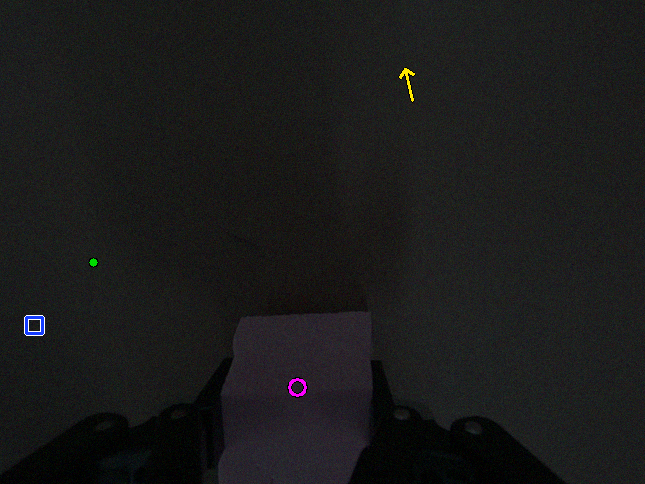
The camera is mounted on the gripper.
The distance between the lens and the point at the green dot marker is 7.5 inches.
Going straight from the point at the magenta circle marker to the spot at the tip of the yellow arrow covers 5.1 inches.
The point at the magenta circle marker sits 5.0 inches from the camera.
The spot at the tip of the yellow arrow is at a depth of 6.2 inches.
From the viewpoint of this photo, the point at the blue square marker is 7.9 inches away.
